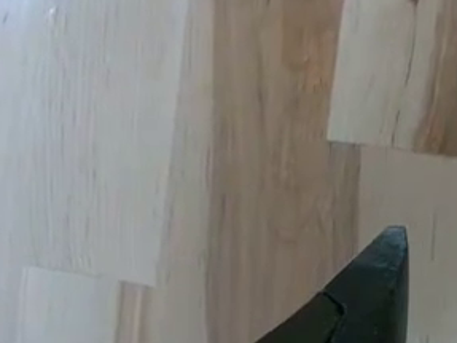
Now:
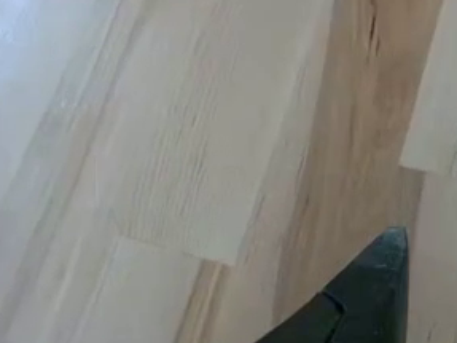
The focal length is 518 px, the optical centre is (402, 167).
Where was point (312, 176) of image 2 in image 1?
[224, 168]
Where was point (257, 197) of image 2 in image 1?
[164, 202]
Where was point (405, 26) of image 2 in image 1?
out of view
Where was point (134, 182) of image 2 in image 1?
[28, 201]
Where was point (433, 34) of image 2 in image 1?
out of view
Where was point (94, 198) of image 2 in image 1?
out of view
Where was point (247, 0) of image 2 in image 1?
out of view
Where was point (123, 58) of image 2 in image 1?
out of view
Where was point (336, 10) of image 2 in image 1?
out of view
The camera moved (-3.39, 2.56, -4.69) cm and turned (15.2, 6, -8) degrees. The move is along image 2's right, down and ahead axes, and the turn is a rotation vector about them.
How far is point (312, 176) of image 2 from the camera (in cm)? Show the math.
Same point in image 1: (224, 168)
Lens distortion: small
With the camera's turn undone = (224, 168) rotated by (-15.2, -6, 8) degrees = (146, 280)
Shift in x = 146 − 312 = -166 px
Pixels from centre = 146 − 402 = -256 px
Depth = (focal length × move right − pixels from centre × move ahead) / shift = (518 × (-3.39) − (-256) × (-4.69)) / (-166) = (-1756.02 − 1200.64) / (-166) = -2956.66 / (-166) = 17.8 cm
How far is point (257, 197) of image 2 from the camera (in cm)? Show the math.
Same point in image 1: (164, 202)
Lens distortion: small
With the camera's turn undone = (164, 202) rotated by (-15.2, -6, 8) degrees = (68, 310)
Shift in x = 68 − 257 = -189 px
Pixels from centre = 68 − 402 = -334 px
Depth = (focal length × move right − pixels from centre × move ahead) / shift = (518 × (-3.39) − (-334) × (-4.69)) / (-189) = (-1756.02 − 1566.46) / (-189) = -3322.48 / (-189) = 17.6 cm
